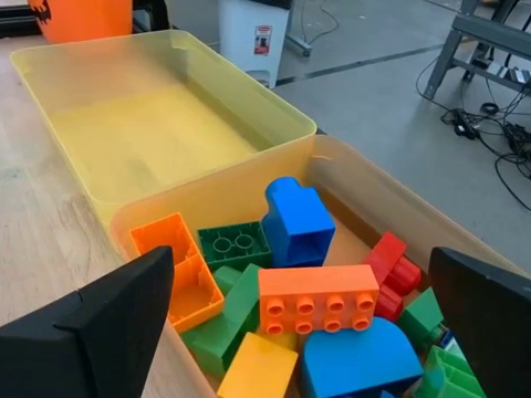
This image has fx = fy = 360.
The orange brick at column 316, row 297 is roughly 3.3 cm across.
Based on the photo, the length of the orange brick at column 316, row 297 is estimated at 6.2 cm.
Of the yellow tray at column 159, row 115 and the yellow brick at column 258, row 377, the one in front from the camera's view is the yellow brick.
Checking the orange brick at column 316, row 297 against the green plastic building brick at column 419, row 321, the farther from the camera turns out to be the green plastic building brick.
